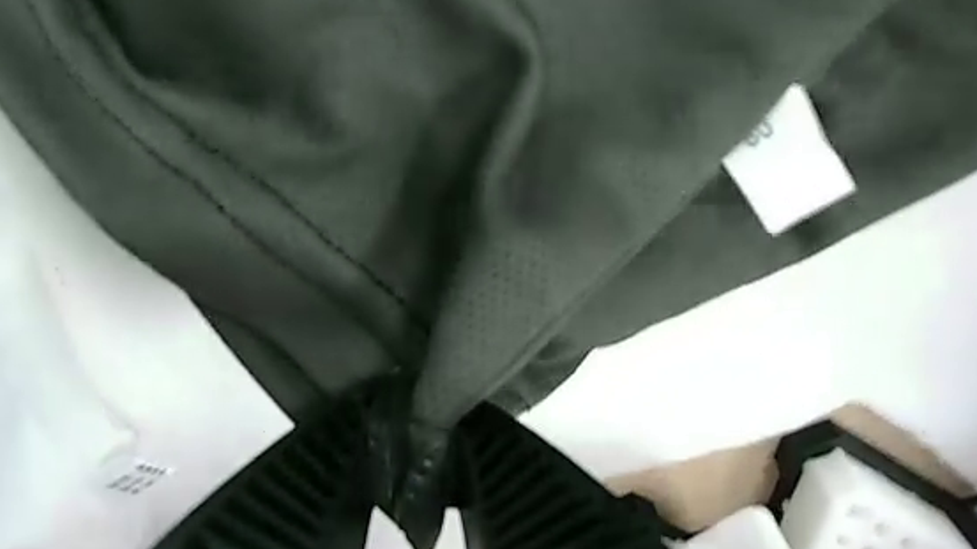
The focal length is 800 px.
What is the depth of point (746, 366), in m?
0.193
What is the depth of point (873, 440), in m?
0.209
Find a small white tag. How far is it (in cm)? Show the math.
Pixel: (787, 166)
Endpoints: (739, 185), (826, 138)
Apparent size = sqrt((826 - 739)^2 + (185 - 138)^2) = 99 px
Actual size ≈ 1.9 cm
Distance from the camera = focal length * actual size / apparent size = 800 * 1.9 / 99 = 15.4 cm
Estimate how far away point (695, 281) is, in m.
0.172
